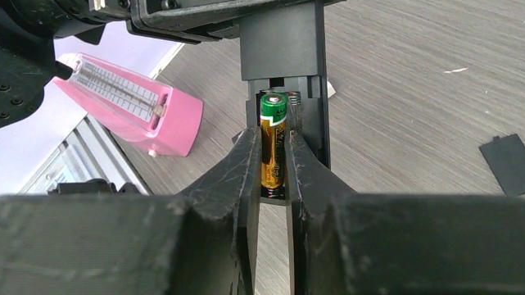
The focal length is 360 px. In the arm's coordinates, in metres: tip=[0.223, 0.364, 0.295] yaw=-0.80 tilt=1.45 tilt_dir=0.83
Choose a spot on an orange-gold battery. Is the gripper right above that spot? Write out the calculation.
Orange-gold battery: at (274, 100)
Where the gripper would land: (273, 139)
Error right in the picture ~ 0.010 m
Error up in the picture ~ 0.007 m
Picture right, in the arm's axes = (cos(yaw), sin(yaw)) = (cos(-0.80), sin(-0.80)) = (0.697, -0.717)
Picture up, in the arm's axes = (-sin(yaw), cos(yaw)) = (0.717, 0.697)
Move = error right * picture right + error up * picture up = 0.010 * (0.697, -0.717) + 0.007 * (0.717, 0.697) = (0.012, -0.002) m
Goal = tip + move = (0.223, 0.364) + (0.012, -0.002) = (0.235, 0.362) m
Distance to move = sqrt(0.012**2 + (-0.002)**2) = 0.012 m
Lined up (within 0.02 m)? 0.012 < 0.02, so yes
